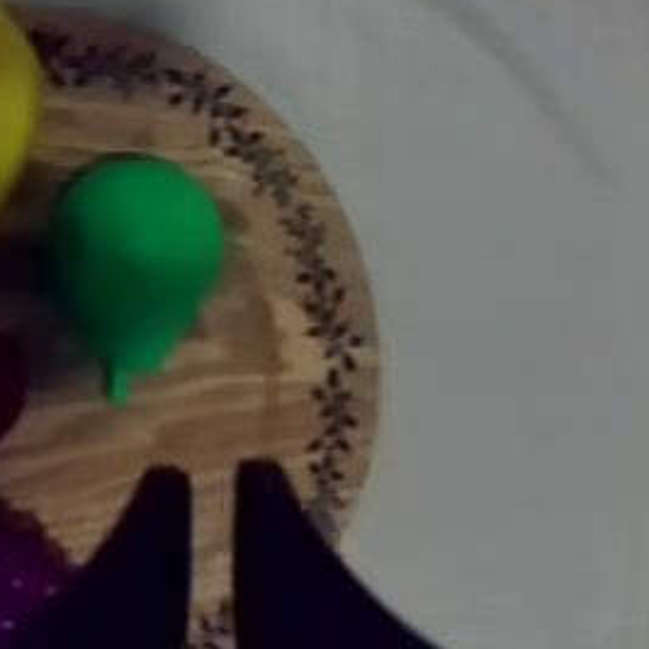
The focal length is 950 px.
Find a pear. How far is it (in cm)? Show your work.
Location: (134, 256)
Opposite edges: (95, 164), (182, 338)
Apparent size = √((182 − 95)² + (338 − 164)²) = 195 px
True size ≈ 7.2 cm
Distance from the camera = focal length × true size / apparent size = 950 × 7.2 / 195 = 35.1 cm
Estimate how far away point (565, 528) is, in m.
0.48
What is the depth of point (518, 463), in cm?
46.5
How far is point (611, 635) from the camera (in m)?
0.50
